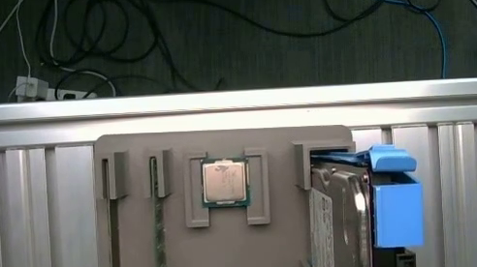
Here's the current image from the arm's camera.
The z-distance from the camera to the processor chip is 12 in.
